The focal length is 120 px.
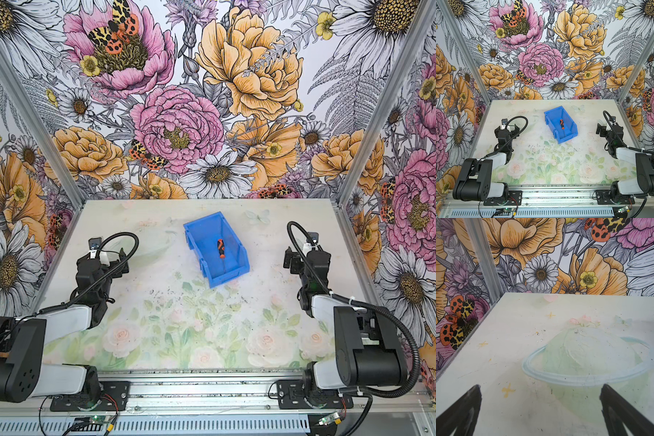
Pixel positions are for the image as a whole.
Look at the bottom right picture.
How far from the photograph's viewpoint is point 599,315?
35.0cm

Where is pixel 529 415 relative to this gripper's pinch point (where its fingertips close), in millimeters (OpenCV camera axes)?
(-21, 80, 97)

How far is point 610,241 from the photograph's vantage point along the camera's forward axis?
0.346m

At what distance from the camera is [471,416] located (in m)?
0.083

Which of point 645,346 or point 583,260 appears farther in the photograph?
point 583,260

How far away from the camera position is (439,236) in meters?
0.279

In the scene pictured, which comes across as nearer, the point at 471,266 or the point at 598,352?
the point at 598,352

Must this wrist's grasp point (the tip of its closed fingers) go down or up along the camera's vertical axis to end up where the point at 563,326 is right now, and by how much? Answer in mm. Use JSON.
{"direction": "up", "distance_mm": 51}

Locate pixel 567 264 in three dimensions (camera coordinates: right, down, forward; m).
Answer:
(0.075, -0.197, 0.406)

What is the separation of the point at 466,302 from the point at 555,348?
0.310 m

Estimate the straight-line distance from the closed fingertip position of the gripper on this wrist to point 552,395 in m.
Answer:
0.131

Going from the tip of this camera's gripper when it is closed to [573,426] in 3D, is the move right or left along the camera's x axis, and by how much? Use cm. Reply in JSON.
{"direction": "right", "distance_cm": 4.5}

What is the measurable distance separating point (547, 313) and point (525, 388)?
21.1 cm

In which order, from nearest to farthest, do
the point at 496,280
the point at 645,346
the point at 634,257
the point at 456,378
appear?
1. the point at 456,378
2. the point at 645,346
3. the point at 634,257
4. the point at 496,280

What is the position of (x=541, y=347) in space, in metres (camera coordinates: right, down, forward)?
(-0.009, 0.043, 0.283)

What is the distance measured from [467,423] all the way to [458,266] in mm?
392

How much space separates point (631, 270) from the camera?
1.258ft

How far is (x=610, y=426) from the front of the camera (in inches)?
3.38

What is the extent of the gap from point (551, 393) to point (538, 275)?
1.215 feet

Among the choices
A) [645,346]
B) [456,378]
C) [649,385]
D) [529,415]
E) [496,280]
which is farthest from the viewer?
[496,280]

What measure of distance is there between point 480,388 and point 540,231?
0.412 metres

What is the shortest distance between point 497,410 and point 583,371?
16.3cm

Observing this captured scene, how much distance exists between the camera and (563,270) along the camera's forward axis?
1.376 ft

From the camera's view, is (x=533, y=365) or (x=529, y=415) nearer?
(x=529, y=415)

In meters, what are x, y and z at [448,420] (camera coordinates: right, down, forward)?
(-0.050, 0.045, 0.063)

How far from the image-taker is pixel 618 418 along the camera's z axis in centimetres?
7.9

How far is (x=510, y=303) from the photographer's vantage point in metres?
0.424
